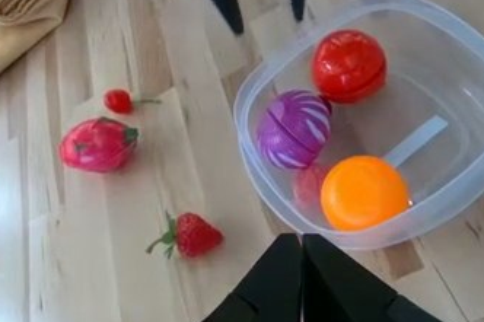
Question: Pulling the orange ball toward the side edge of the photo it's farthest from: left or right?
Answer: Left.

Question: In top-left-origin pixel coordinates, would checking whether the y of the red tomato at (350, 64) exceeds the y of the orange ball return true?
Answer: No.

